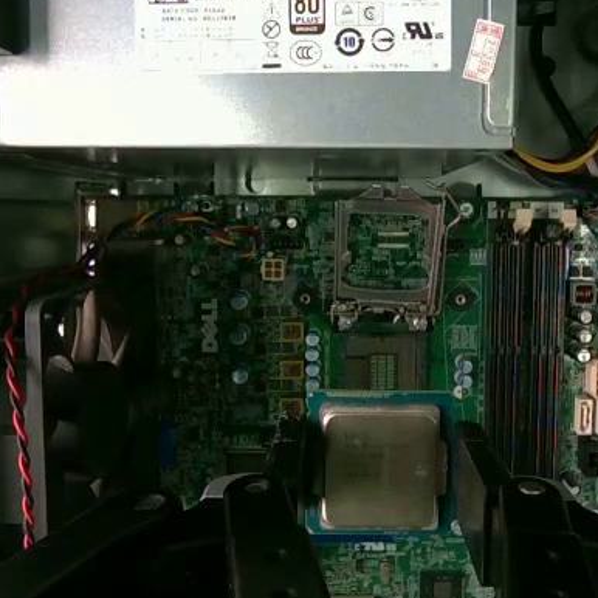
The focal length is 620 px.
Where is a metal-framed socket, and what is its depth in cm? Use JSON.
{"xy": [389, 254], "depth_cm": 29.6}
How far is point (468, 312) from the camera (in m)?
0.298
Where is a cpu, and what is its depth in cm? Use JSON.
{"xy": [378, 467], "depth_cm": 15.6}
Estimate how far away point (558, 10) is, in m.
0.299
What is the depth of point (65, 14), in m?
0.150
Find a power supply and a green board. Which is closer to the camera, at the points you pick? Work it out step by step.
Power supply: at (253, 5), depth ≈ 15.0 cm
Green board: at (237, 332), depth ≈ 29.1 cm
Depths: 15.0 < 29.1
Closer to the camera: power supply
